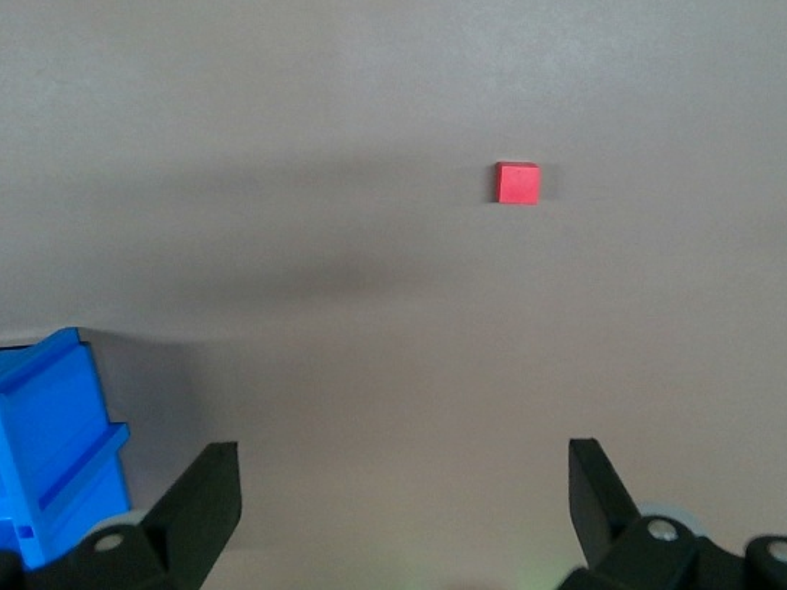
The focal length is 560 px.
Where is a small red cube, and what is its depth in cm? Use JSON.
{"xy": [517, 178], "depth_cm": 51.8}
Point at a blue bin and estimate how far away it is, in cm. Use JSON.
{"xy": [48, 444], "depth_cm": 50.4}
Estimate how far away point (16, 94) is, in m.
0.522
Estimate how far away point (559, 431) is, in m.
0.621
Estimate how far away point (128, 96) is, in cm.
52.4
